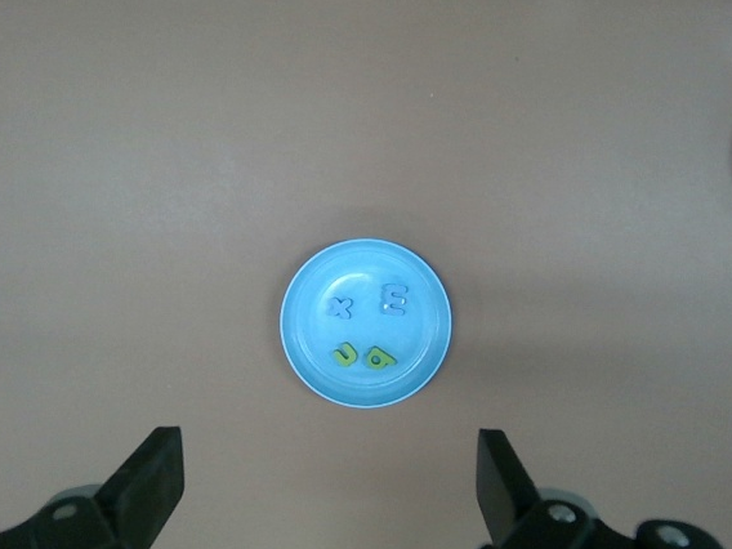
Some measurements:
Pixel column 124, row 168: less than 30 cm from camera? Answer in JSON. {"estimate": false}
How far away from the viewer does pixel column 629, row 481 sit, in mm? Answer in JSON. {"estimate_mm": 630}
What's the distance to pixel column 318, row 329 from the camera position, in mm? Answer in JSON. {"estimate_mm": 603}
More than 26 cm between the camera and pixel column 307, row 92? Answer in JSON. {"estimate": true}
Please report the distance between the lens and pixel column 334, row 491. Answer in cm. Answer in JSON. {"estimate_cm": 62.5}
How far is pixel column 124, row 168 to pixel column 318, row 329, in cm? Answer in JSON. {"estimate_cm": 30.2}
